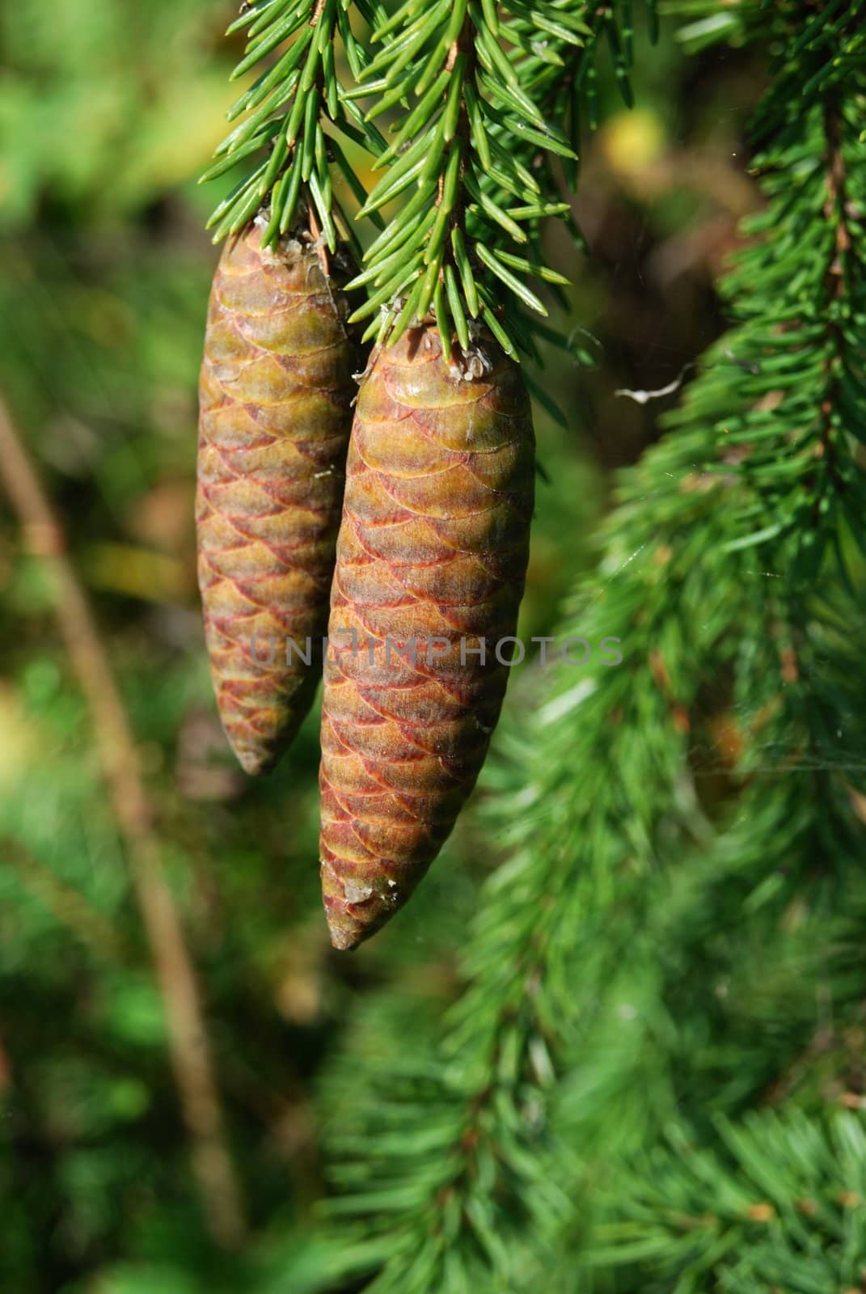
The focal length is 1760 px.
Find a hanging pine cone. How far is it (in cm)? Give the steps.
Location: (428, 601)
Edges: (356, 942), (486, 336)
Size in pixels = √((486 - 356)² + (942 - 336)²) = 620 px
Real size ≈ 11.3 cm
Depth = focal length · real size / size in pixels = 1760 · 11.3 / 620 = 32.1 cm
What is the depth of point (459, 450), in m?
0.314
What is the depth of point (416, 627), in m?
0.320
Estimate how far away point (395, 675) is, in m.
0.322
